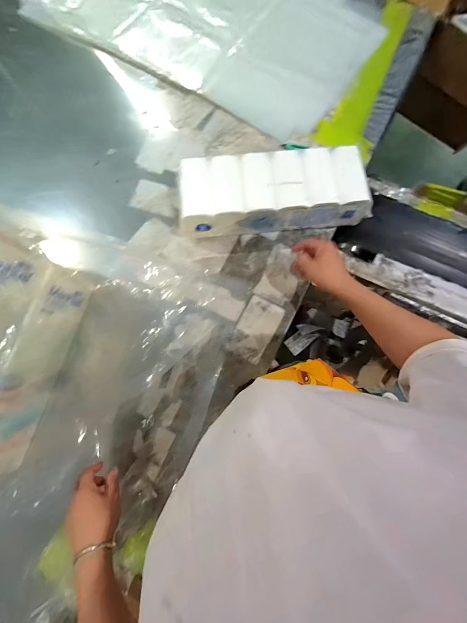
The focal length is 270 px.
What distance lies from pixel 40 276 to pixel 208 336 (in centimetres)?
30.7

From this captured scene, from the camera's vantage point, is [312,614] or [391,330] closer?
[312,614]

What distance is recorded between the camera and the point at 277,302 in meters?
0.569

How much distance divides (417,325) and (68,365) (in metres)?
0.612

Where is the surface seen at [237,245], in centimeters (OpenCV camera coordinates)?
(0.8, -14.8, 60.5)

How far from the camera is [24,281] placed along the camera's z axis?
0.415m

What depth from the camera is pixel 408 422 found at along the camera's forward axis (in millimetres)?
178

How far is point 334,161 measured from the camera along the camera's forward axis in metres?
0.544

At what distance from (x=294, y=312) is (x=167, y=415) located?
328mm

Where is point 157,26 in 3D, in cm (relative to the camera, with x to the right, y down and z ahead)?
(-21.3, -79.2, 75.1)

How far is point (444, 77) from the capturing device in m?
0.920

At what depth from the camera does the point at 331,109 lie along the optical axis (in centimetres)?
67.7

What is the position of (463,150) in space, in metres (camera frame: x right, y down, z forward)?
(0.859, -0.601, 1.008)

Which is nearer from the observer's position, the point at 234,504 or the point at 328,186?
the point at 234,504

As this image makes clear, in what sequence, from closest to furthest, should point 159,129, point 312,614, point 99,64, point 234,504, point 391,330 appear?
1. point 312,614
2. point 234,504
3. point 391,330
4. point 159,129
5. point 99,64

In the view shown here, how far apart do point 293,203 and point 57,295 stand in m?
0.473

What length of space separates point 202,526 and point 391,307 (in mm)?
351

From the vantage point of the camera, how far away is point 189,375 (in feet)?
1.760

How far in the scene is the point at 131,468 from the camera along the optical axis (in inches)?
19.82

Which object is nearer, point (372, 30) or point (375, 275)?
point (375, 275)

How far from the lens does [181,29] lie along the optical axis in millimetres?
749

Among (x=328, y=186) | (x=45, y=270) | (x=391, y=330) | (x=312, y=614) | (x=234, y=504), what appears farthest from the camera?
(x=328, y=186)

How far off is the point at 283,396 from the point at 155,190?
0.588m
